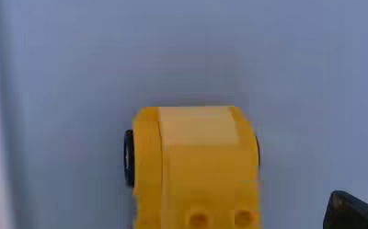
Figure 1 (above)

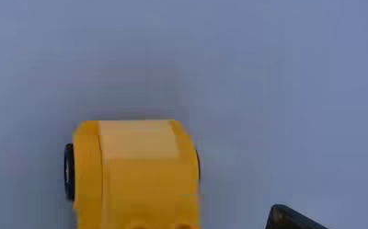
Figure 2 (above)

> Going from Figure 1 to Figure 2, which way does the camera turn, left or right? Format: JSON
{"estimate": "right"}
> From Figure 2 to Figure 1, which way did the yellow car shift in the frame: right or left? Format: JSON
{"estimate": "right"}
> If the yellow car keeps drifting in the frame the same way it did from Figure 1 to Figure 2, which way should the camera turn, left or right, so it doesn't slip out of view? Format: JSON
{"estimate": "left"}
